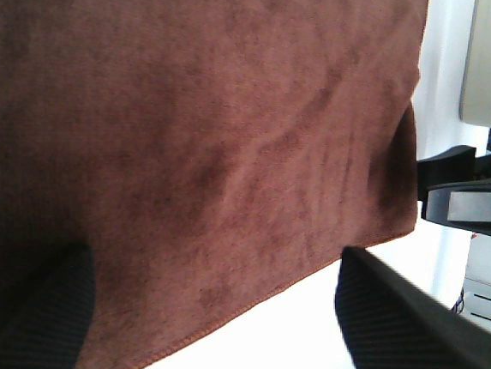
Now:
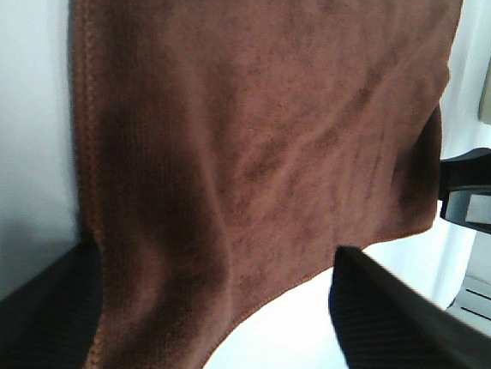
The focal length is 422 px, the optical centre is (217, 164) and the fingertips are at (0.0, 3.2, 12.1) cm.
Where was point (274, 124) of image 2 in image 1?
[223, 126]
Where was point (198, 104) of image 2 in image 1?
[125, 105]
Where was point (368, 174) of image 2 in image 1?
[339, 178]
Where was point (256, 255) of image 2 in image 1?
[217, 266]
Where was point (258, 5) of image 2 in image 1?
[191, 1]
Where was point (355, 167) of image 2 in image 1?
[323, 171]
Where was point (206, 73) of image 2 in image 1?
[135, 72]
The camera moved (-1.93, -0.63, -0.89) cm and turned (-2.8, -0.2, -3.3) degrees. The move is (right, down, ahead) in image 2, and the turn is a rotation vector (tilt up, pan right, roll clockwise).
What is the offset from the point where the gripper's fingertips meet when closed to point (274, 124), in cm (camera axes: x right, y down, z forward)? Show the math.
Match in image 1: (223, 126)
Lens distortion: small
With the camera's turn undone = (223, 126) rotated by (2.8, 0.2, 3.3) degrees = (227, 106)
Disparity in x = 227 − 274 = -47 px
Pixels from centre = 227 − 217 = 10 px
Depth = (focal length × move right − pixels from centre × move ahead) / disparity = (422 × (-1.93) − 10 × (-0.89)) / (-47) = (-814.46 − (-8.9)) / (-47) = -805.56 / (-47) = 17.1 cm
Right of the camera = (x − centre x) × depth / focal length = (274 − 217) × 17.1 / 422 = 2.3 cm
Down from the camera = (y − centre y) × depth / focal length = (124 − 164) × 17.1 / 422 = -1.6 cm
From the fingertips = (right, down, depth) − fingertips = (2.3, -1.6, 17.1) − (0.0, 3.2, 12.1) = (2.3, -4.8, 5.0) cm
Is that point where the fingertips would close? no
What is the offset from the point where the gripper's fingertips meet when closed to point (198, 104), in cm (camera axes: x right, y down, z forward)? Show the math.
Match in image 1: (125, 105)
Lens distortion: small
With the camera's turn undone = (125, 105) rotated by (2.8, 0.2, 3.3) degrees = (130, 79)
Disparity in x = 130 − 198 = -68 px
Pixels from centre = 130 − 217 = -87 px
Depth = (focal length × move right − pixels from centre × move ahead) / disparity = (422 × (-1.93) − (-87) × (-0.89)) / (-68) = (-814.46 − 77.43) / (-68) = -891.89 / (-68) = 13.1 cm
Right of the camera = (x − centre x) × depth / focal length = (198 − 217) × 13.1 / 422 = -0.6 cm
Down from the camera = (y − centre y) × depth / focal length = (104 − 164) × 13.1 / 422 = -1.9 cm
From the fingertips = (right, down, depth) − fingertips = (-0.6, -1.9, 13.1) − (0.0, 3.2, 12.1) = (-0.6, -5.1, 1.0) cm
Is that point where the fingertips would close? no
